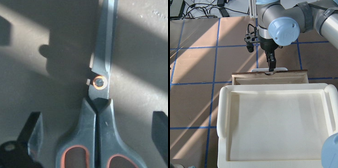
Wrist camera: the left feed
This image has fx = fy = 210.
Q: Estimate how far from the lens the small scissors seen at 101,107 is. Round it. Tell me briefly.
A: Estimated at 6 inches.
